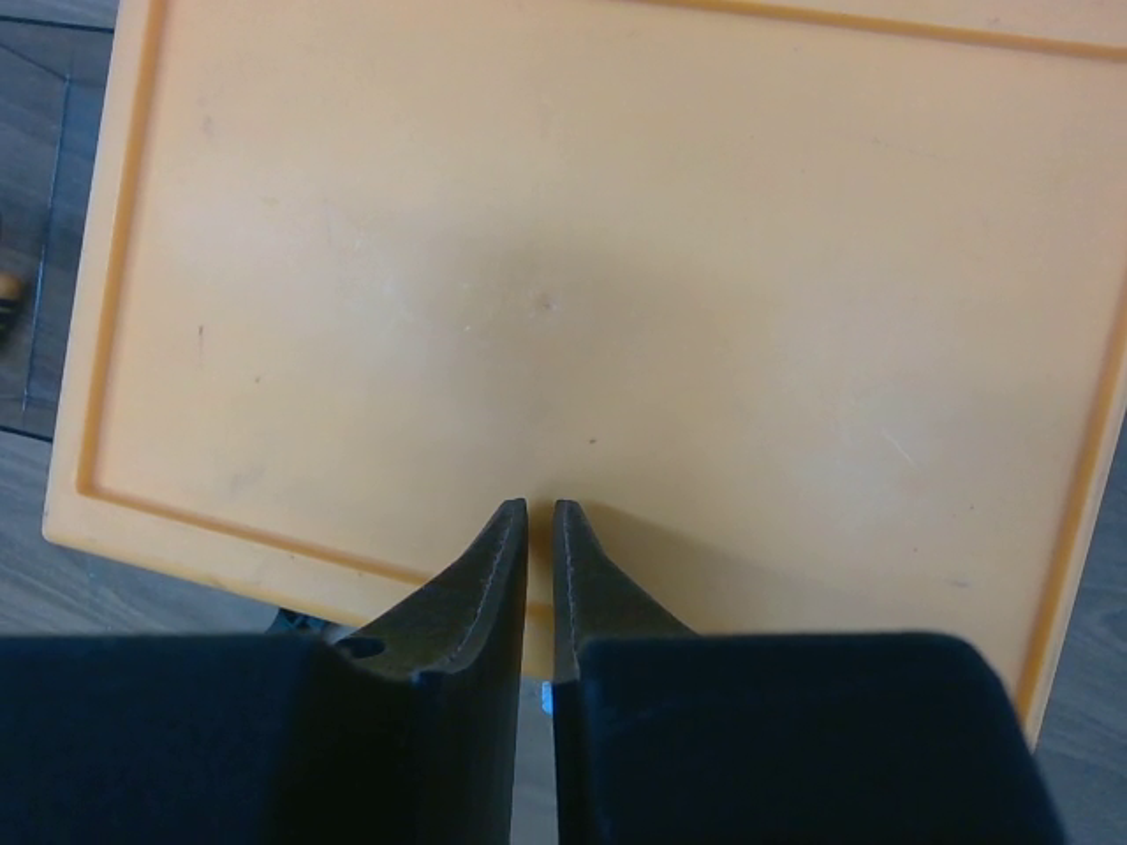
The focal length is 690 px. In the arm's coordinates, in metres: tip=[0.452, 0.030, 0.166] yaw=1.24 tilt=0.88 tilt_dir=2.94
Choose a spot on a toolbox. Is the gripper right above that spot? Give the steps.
Toolbox: pixel (599, 264)
Where the gripper would land: (542, 516)
Gap right in the image ≈ 0.013 m
Gap up in the image ≈ 0.054 m
Image right, in the arm's axes = (cos(yaw), sin(yaw)) = (cos(1.24), sin(1.24)) = (0.325, 0.946)
Image up, in the arm's axes = (-sin(yaw), cos(yaw)) = (-0.946, 0.325)
Move = gap right · image right + gap up · image up = 0.013 · (0.325, 0.946) + 0.054 · (-0.946, 0.325) = (-0.047, 0.030) m
New position = tip + move = (0.452, 0.030) + (-0.047, 0.030) = (0.405, 0.060) m
Length of the move = √((-0.047)² + 0.030²) = 0.056 m
Lined up (within 0.02 m)? 0.056 ≥ 0.02, so no
